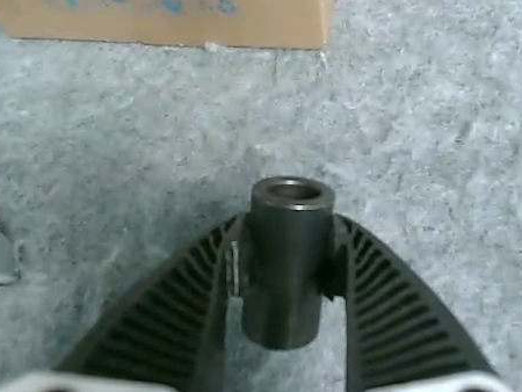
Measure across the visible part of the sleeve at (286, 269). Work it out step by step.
Actual span ≈ 4.1 cm
Edges: (286, 176), (286, 349)
Span in the image = 349 - 176 = 173 px
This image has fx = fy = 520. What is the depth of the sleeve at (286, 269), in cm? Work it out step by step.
Distance = focal length × actual span / span in the image = 520 × 4.1 / 173 = 12.3 cm
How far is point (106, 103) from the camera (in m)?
0.220
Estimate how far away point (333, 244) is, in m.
0.121
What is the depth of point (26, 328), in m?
0.173
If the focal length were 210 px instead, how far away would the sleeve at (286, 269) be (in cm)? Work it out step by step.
Distance = focal length × actual span / span in the image = 210 × 4.1 / 173 = 5.0 cm
